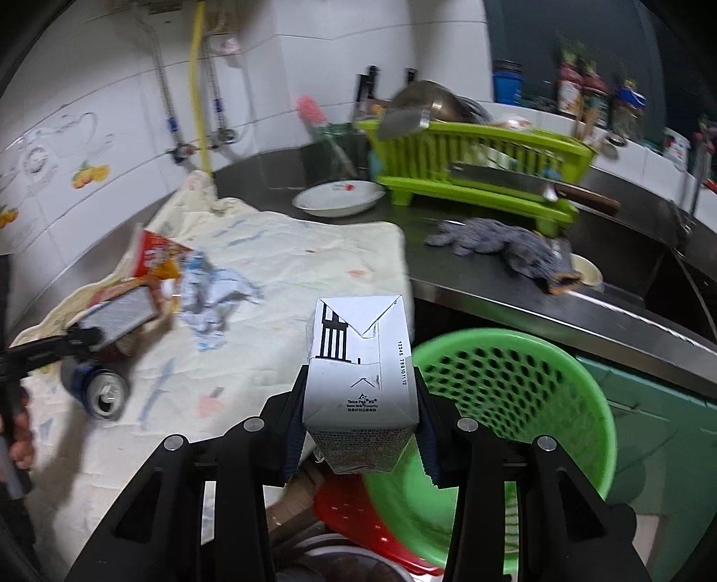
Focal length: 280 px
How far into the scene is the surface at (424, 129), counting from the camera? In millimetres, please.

Around 370 millimetres.

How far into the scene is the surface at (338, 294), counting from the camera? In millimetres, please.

Around 330 millimetres.

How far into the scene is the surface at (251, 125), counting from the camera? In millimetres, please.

Around 645 millimetres.

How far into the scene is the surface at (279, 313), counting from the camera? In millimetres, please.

Around 305 millimetres.

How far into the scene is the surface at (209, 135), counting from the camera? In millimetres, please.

Around 545 millimetres.

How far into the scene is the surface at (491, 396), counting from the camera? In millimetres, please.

Around 347 millimetres.

